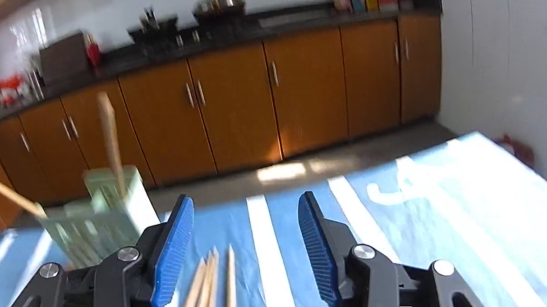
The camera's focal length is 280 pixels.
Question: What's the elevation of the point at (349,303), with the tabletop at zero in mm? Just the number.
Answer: 207

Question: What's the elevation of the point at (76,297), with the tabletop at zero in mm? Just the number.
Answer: 221

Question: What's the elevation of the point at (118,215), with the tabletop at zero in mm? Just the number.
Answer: 133

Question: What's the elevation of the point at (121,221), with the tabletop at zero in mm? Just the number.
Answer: 125

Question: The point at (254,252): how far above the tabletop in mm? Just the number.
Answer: 0

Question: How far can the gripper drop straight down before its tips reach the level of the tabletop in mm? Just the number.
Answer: 195

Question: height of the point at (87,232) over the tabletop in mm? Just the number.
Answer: 112

